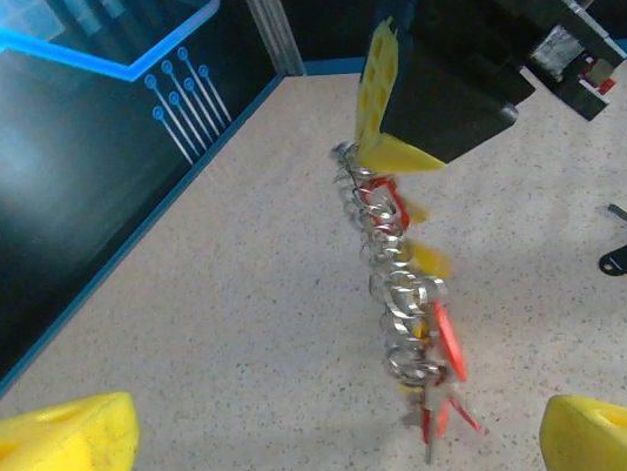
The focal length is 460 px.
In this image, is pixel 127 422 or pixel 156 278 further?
pixel 156 278

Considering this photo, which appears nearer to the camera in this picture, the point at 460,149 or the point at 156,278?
the point at 460,149

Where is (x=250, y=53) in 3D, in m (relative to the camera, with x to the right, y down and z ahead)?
(-0.107, -0.311, 0.795)

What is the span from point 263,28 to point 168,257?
0.459 m

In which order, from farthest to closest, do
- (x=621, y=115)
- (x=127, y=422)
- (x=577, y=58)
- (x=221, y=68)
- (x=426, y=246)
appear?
1. (x=221, y=68)
2. (x=621, y=115)
3. (x=426, y=246)
4. (x=577, y=58)
5. (x=127, y=422)

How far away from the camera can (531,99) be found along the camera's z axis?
54.0 centimetres

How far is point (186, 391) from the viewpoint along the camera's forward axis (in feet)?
1.364

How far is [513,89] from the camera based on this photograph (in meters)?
0.180

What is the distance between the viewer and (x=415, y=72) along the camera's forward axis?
16.7 cm

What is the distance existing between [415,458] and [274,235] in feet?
0.953

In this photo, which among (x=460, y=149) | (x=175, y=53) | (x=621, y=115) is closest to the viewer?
(x=460, y=149)

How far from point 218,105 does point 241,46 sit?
0.367 ft

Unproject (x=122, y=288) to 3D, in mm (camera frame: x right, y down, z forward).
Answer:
(-229, 64, 554)

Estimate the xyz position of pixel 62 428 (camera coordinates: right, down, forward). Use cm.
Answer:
(-4.1, 3.1, 7.4)

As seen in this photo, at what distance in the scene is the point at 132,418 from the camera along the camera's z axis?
9.5cm

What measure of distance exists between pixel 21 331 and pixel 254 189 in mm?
325

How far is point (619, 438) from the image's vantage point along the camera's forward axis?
6.7 cm

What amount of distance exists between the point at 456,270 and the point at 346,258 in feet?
0.360

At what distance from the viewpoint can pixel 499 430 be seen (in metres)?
0.302

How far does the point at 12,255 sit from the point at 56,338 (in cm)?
10.7

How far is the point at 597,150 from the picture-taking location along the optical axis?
1.470ft

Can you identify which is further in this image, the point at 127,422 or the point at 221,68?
the point at 221,68

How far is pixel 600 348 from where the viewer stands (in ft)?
1.039
